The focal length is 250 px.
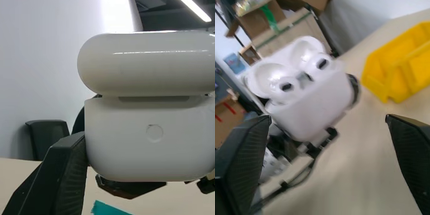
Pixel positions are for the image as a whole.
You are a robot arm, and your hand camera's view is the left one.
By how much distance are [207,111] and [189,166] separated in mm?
20

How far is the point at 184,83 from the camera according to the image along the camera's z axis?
0.08 meters

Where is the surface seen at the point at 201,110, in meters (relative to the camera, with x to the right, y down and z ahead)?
(0.033, 0.001, 0.082)

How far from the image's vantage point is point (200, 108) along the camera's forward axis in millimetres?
82

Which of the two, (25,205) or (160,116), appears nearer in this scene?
(25,205)

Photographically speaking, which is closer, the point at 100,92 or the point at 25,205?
the point at 25,205

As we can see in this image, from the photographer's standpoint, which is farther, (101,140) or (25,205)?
(101,140)

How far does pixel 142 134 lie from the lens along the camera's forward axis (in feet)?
0.28

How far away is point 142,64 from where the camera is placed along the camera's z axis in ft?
0.25

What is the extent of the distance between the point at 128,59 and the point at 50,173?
0.04 meters

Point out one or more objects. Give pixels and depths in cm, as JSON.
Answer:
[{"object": "case", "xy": [154, 105], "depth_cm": 8.5}]

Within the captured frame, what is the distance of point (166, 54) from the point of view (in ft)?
0.25

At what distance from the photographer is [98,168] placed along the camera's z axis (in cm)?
9.0

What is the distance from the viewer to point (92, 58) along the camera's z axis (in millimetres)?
78

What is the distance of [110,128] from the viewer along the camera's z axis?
0.284 feet

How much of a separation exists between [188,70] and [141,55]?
1.5cm

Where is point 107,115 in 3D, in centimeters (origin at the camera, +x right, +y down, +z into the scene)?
(0.0, 0.3, 8.7)
